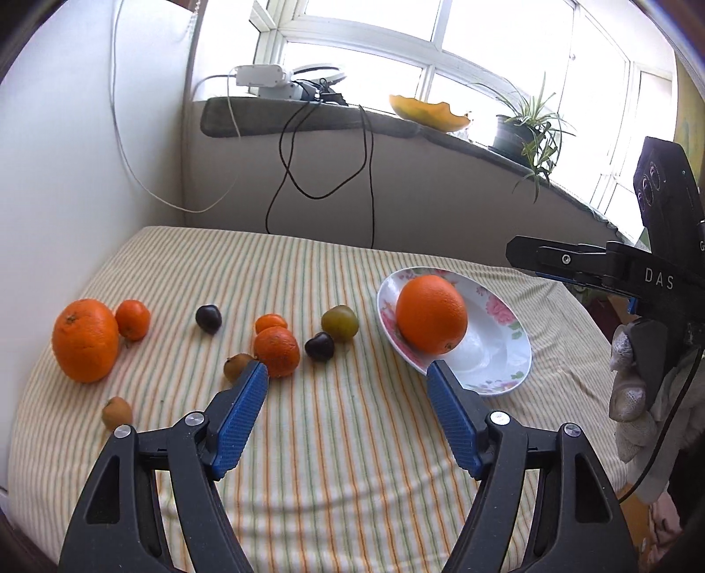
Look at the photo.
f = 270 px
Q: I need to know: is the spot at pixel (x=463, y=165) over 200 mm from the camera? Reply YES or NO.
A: YES
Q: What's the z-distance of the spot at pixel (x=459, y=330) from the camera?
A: Roughly 213 mm
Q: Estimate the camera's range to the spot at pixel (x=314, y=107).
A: Roughly 405 mm
